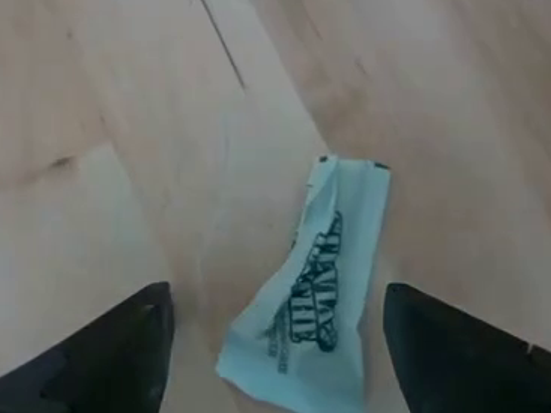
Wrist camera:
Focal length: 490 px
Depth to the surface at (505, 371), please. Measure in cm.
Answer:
6.9 cm
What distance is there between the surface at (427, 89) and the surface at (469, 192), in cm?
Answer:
2.8 cm
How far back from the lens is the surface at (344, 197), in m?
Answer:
0.113 m
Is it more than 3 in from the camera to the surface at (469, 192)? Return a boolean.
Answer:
true
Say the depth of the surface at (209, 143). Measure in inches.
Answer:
4.5 in
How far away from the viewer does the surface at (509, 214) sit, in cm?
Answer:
12.5 cm
